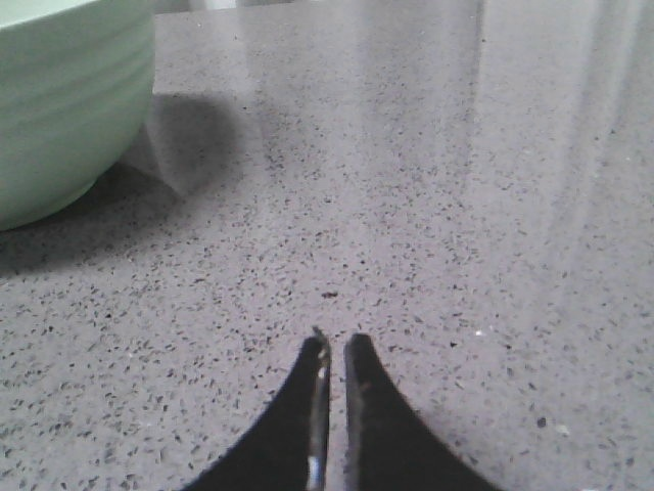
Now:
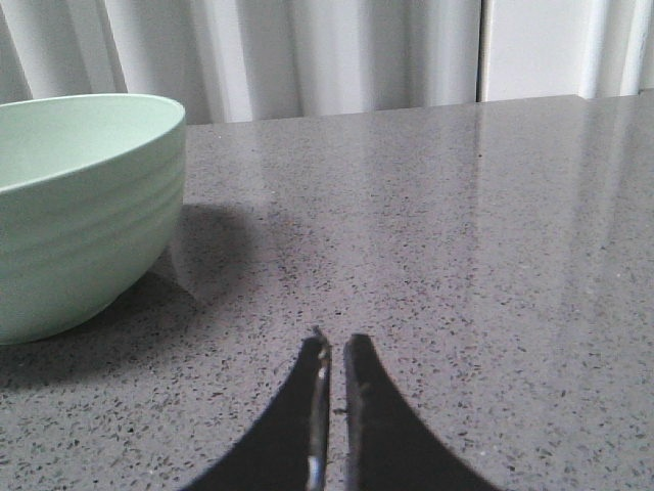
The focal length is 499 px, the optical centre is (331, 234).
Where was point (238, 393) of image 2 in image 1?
[222, 278]
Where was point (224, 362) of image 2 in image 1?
[207, 250]
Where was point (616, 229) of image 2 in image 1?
[628, 113]
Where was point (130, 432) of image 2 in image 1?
[107, 317]
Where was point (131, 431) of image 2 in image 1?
[108, 316]
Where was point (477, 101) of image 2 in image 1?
out of view
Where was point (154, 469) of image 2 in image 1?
[134, 352]
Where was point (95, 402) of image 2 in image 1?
[70, 289]
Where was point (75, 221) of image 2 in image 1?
[26, 88]
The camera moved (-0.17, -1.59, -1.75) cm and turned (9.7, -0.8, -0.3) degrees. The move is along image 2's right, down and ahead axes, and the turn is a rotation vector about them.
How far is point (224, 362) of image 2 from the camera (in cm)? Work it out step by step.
Match in image 1: (207, 250)
Lens distortion: small
Without the rotation = (207, 250) rotated by (-9.7, 0.8, 0.3) degrees = (212, 335)
Parallax in y = 335 − 362 = -27 px
Pixels from centre = 335 − 234 = 101 px
Depth = (focal length × move down − pixels from centre × move ahead) ÷ parallax = (499 × (-1.59) − 101 × (-1.75)) ÷ (-27) = (-793.41 − (-176.75)) ÷ (-27) = -616.66 ÷ (-27) = 22.8 cm
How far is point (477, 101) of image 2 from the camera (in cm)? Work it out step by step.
Match in image 1: out of view, so can't triangulate
Depth ≈ 65.3 cm
